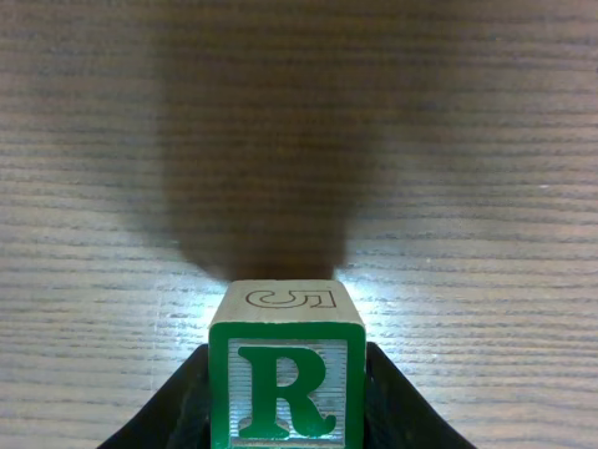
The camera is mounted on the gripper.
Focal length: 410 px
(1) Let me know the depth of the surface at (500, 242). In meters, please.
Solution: Somewhere near 0.116 meters.
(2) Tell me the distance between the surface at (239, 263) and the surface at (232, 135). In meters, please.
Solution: 0.035 meters
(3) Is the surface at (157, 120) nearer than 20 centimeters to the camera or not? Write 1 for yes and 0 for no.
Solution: 1
